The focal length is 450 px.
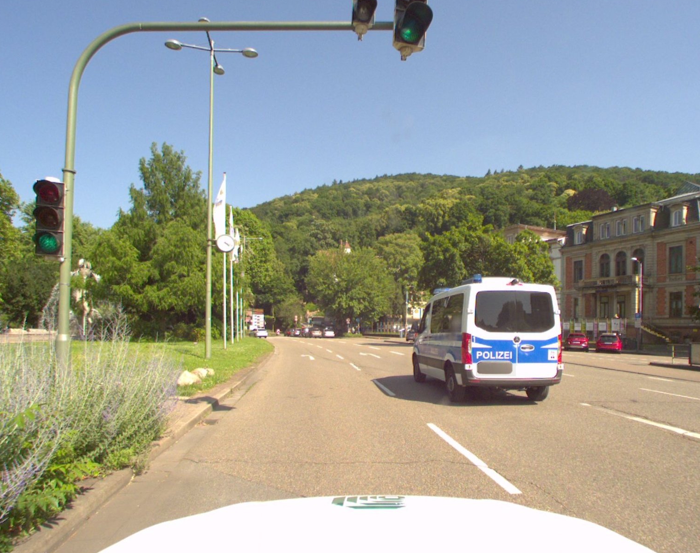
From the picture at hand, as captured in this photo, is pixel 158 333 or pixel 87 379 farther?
pixel 158 333

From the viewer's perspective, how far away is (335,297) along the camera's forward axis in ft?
232

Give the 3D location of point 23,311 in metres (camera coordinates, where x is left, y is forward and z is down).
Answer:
(41.42, 58.12, 4.59)

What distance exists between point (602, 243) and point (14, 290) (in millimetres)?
69389

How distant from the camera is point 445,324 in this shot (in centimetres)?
934

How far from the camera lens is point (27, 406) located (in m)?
3.42

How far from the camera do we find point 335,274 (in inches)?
2910

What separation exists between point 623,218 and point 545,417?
4626 centimetres

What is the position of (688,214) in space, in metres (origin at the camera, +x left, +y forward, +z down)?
(-30.50, 40.49, -5.47)

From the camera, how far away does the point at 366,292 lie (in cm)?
7360

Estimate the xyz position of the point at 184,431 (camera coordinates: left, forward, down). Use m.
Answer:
(2.37, 6.31, 2.20)

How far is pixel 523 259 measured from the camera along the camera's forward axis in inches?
1332

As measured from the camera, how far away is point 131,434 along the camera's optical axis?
4.92 metres

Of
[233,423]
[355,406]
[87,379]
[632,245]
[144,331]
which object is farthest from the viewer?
[632,245]

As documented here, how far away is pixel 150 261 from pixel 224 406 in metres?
29.2

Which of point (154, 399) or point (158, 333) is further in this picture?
point (158, 333)

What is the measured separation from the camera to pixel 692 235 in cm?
3965

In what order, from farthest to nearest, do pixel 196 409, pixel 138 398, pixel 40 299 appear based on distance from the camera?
pixel 40 299
pixel 196 409
pixel 138 398

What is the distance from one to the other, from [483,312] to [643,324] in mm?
36521

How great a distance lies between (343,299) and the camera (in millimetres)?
69376

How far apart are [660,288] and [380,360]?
117ft

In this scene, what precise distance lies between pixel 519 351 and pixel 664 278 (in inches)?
1680

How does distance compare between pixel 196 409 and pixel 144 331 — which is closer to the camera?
pixel 196 409
